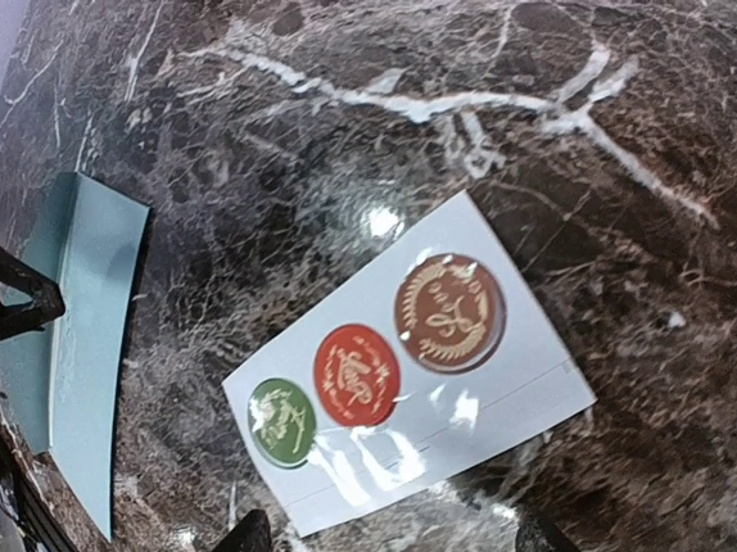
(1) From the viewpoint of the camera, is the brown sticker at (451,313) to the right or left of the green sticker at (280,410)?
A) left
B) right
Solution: B) right
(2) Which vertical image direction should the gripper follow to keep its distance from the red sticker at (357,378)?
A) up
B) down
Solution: B) down
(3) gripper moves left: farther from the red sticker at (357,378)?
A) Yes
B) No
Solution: B) No
